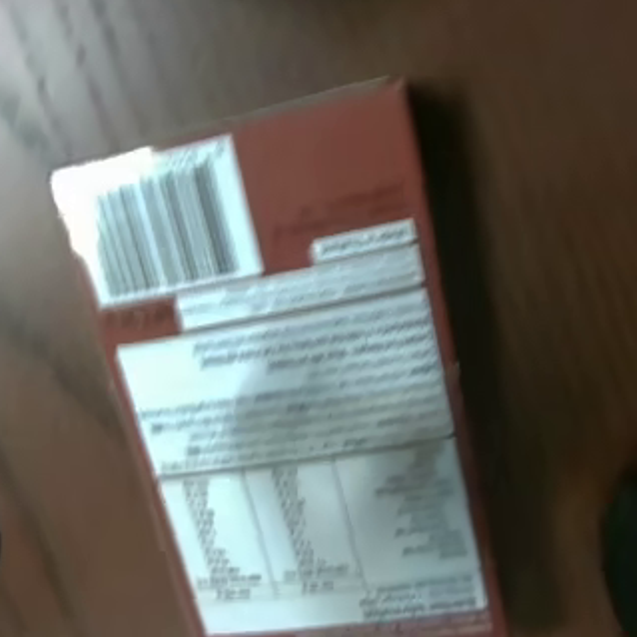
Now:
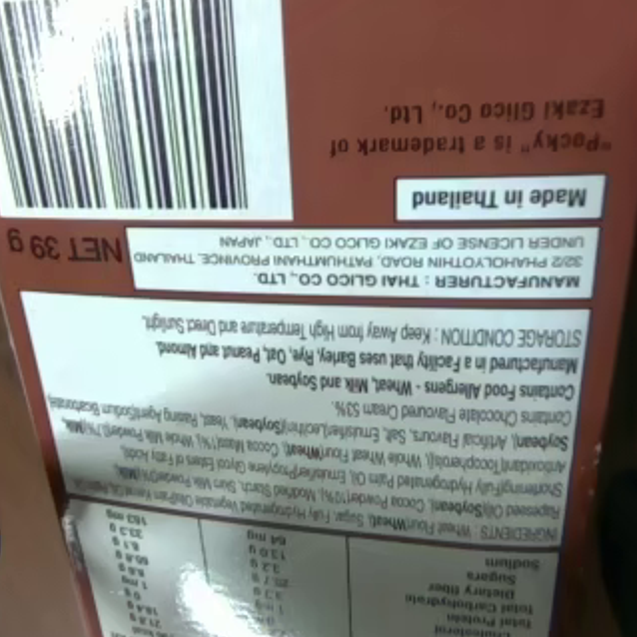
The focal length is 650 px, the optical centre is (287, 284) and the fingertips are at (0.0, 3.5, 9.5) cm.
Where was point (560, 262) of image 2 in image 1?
[404, 266]
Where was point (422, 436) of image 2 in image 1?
[359, 381]
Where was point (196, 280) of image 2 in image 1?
[219, 316]
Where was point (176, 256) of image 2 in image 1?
[206, 305]
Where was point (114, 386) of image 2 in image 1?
[179, 394]
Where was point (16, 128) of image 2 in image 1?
[109, 254]
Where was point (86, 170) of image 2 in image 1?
[149, 269]
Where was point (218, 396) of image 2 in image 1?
[242, 384]
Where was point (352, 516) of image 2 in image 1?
[332, 443]
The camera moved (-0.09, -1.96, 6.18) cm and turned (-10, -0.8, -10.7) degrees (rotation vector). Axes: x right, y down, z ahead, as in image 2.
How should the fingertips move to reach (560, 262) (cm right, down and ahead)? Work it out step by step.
In image 1: (404, 266)
Lens distortion: small
With the camera's turn undone = (404, 266) rotated by (10, 0.8, 10.7) degrees = (428, 175)
Parallax in x = 428 − 560 = -132 px
Pixels from centre = 428 − 287 = 141 px
Depth = (focal length × move right − pixels from centre × move ahead) / parallax = (650 × (-0.09) − 141 × 6.18) / (-132) = (-58.5 − 871.38) / (-132) = -929.88 / (-132) = 7.0 cm
Right of the camera = (x − centre x) × depth / focal length = (560 − 287) × 7.0 / 650 = 2.9 cm
Down from the camera = (y − centre y) × depth / focal length = (262 − 284) × 7.0 / 650 = -0.2 cm
From the fingertips = (right, down, depth) − fingertips = (2.9, -0.2, 7.0) − (0.0, 3.5, 9.5) = (2.9, -3.7, -2.5) cm
Would closing now pinch that exact spot? no
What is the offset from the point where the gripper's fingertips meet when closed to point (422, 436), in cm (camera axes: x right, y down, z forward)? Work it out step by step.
In image 1: (359, 381)
Lens distortion: small
With the camera's turn undone = (359, 381) rotated by (10, 0.8, 10.7) degrees = (359, 280)
Parallax in y = 280 − 436 = -156 px
Pixels from centre = 280 − 284 = -4 px
Depth = (focal length × move down − pixels from centre × move ahead) / parallax = (650 × (-1.96) − (-4) × 6.18) / (-156) = (-1274 − (-24.72)) / (-156) = -1249.28 / (-156) = 8.0 cm
Right of the camera = (x − centre x) × depth / focal length = (422 − 287) × 8.0 / 650 = 1.7 cm
Down from the camera = (y − centre y) × depth / focal length = (436 − 284) × 8.0 / 650 = 1.9 cm
From the fingertips = (right, down, depth) − fingertips = (1.7, 1.9, 8.0) − (0.0, 3.5, 9.5) = (1.7, -1.6, -1.5) cm
Would closing now pinch that exact spot? no
